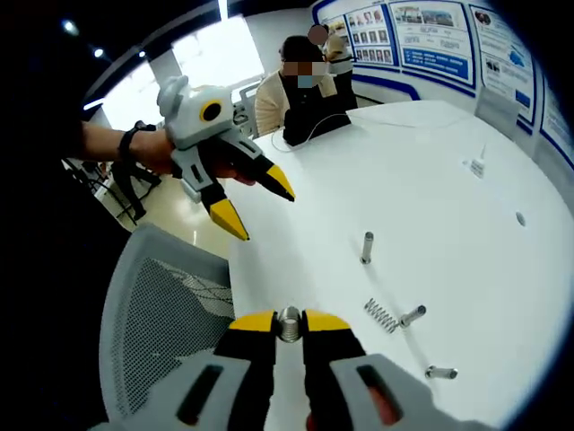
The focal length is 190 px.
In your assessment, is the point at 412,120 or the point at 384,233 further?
the point at 412,120

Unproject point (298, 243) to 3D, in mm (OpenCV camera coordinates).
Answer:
(12, 34, 297)

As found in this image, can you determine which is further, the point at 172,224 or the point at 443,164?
the point at 172,224

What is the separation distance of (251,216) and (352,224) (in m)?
0.191

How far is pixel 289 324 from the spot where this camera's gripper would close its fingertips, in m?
0.023

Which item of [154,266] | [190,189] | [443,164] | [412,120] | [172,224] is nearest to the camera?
[190,189]

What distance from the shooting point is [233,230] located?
0.565ft

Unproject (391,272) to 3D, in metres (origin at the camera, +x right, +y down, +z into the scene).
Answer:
(0.137, 0.068, 0.224)

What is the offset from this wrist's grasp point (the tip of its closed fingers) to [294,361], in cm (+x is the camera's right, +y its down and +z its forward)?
(0.1, 10.6, 5.7)

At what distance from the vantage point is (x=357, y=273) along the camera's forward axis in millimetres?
239

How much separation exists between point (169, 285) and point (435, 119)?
90.3 cm

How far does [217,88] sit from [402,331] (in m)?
0.341

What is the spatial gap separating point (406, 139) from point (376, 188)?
24.6cm

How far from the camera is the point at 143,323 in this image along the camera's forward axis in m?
0.160

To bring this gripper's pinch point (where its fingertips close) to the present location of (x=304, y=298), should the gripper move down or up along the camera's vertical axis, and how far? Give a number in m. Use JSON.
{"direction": "down", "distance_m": 0.039}

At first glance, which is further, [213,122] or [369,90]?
[369,90]

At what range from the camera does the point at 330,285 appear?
23.9 centimetres

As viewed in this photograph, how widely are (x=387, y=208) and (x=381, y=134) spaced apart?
30.2 cm

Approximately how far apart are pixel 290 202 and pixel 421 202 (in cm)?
25.3

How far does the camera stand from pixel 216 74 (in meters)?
2.843

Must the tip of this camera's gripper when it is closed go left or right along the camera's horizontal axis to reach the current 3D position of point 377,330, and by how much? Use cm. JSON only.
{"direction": "right", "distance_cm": 10.0}

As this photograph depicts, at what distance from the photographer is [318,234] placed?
29.8 centimetres

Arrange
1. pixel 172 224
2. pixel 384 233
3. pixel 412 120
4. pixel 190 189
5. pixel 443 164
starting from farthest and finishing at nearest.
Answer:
pixel 172 224, pixel 412 120, pixel 443 164, pixel 384 233, pixel 190 189

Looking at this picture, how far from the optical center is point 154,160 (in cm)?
19.0

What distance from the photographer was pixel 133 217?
2225 millimetres

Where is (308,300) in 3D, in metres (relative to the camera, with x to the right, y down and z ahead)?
(0.023, 0.103, 0.233)

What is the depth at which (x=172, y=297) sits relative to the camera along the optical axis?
0.218m
